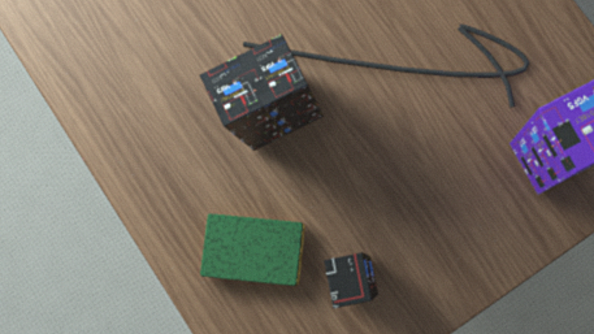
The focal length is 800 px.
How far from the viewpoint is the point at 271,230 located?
93.8 centimetres

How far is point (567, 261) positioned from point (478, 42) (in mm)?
889

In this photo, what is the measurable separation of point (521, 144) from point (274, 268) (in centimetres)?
31.3

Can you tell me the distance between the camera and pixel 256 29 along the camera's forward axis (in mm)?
999

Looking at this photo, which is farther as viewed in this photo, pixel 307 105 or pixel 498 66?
pixel 498 66

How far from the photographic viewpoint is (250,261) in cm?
93.7

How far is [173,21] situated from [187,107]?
0.112 meters

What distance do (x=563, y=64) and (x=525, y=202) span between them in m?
0.173

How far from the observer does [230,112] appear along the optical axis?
0.814m

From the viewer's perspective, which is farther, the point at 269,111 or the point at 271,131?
the point at 271,131

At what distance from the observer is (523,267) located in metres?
0.920

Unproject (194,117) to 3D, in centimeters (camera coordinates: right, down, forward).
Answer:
(-12.5, -6.1, 99.4)

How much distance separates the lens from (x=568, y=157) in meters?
0.724

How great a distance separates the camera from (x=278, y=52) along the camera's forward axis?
0.816m

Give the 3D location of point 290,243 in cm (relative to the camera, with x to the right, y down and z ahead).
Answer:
(-0.7, 8.8, 93.3)

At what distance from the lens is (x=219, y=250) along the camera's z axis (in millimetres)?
943

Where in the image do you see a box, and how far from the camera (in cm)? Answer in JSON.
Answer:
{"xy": [351, 280], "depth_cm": 75.4}

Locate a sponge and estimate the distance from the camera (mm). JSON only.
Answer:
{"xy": [252, 250], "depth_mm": 938}

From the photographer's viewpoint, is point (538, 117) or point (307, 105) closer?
point (538, 117)
